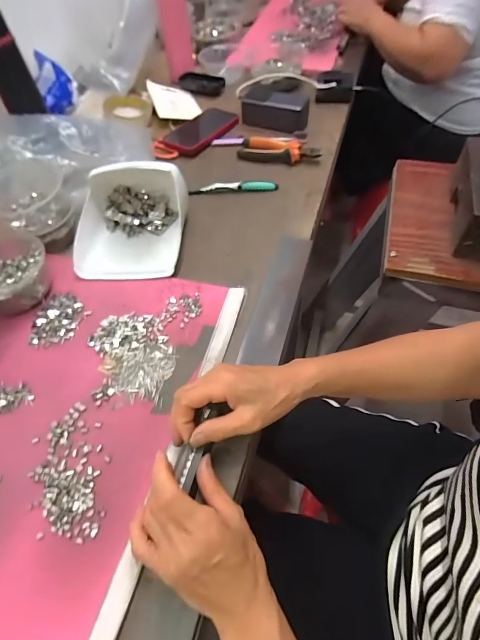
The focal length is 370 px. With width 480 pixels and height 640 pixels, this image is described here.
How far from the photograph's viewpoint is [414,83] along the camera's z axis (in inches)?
35.81

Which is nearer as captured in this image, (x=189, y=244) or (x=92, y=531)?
(x=92, y=531)

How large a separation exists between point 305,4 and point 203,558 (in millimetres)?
1491

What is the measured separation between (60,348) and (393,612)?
0.461 meters

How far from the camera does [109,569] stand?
31.5 centimetres

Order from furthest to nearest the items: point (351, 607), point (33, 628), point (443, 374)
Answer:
point (351, 607) → point (443, 374) → point (33, 628)

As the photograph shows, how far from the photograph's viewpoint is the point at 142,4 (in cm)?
82.5

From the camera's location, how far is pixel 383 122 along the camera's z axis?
956 mm

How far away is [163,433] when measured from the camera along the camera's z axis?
386 mm

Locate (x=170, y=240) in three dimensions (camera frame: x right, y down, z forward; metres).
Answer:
(-0.105, -0.120, 0.549)

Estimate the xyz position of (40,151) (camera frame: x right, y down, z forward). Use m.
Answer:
(-0.321, -0.272, 0.587)

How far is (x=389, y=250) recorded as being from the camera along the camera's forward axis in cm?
57.4

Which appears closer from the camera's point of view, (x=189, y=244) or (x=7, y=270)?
(x=7, y=270)

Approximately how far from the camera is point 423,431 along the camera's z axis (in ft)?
1.722

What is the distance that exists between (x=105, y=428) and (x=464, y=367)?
37.2 cm

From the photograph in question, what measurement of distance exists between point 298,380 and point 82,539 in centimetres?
24.4

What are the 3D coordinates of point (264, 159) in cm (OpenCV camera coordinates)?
(4.4, -29.4, 66.9)

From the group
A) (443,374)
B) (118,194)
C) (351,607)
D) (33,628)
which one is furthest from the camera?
(118,194)

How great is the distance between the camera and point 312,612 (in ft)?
1.512

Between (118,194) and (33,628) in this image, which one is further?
(118,194)

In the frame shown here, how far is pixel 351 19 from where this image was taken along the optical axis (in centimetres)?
94.1

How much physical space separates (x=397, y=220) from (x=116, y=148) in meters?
0.513

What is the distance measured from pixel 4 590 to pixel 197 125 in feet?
2.796
